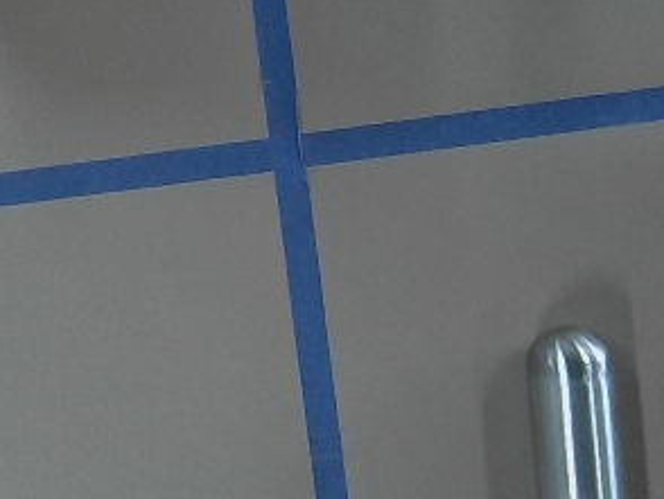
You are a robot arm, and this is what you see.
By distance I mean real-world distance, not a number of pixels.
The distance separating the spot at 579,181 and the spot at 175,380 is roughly 13.4 centimeters.
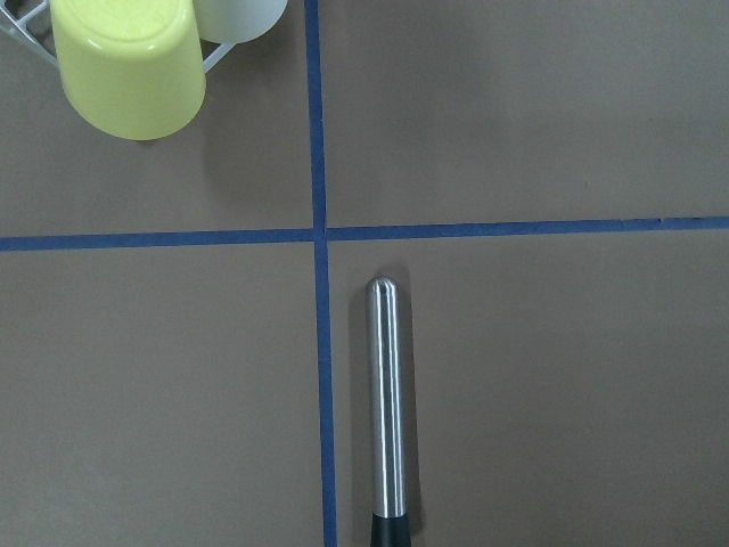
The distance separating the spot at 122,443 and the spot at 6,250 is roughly 15.9 centimeters.
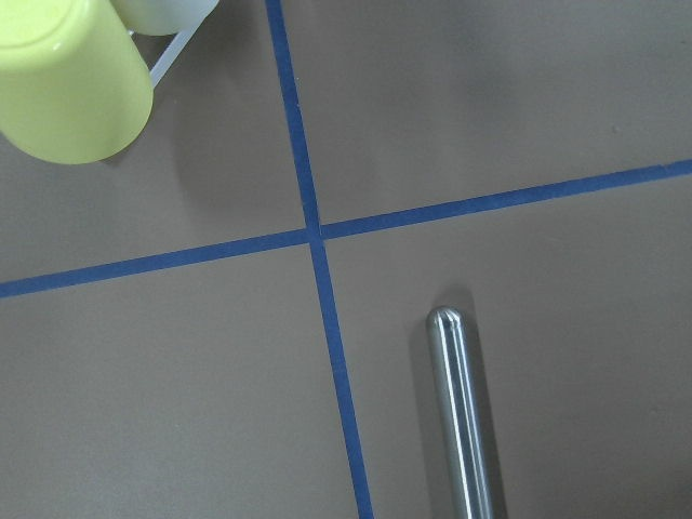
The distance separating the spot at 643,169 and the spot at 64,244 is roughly 38.5 centimeters.
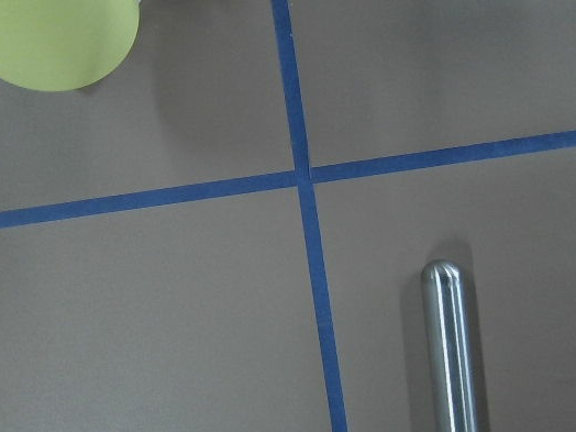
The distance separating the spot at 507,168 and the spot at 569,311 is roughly 9.9 centimeters.
